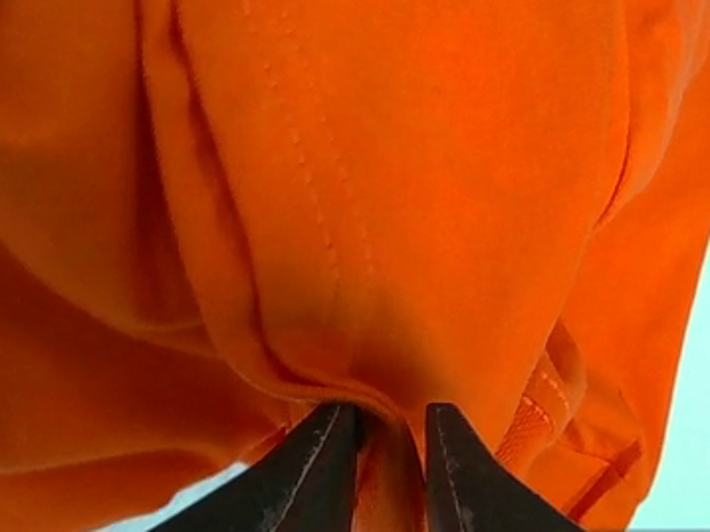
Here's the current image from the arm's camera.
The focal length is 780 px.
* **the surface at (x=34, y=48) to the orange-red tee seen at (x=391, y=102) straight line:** 0.059 m
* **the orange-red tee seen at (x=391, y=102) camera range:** 0.139 m
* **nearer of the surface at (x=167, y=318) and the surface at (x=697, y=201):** the surface at (x=167, y=318)
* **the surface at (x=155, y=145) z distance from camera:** 0.141 m
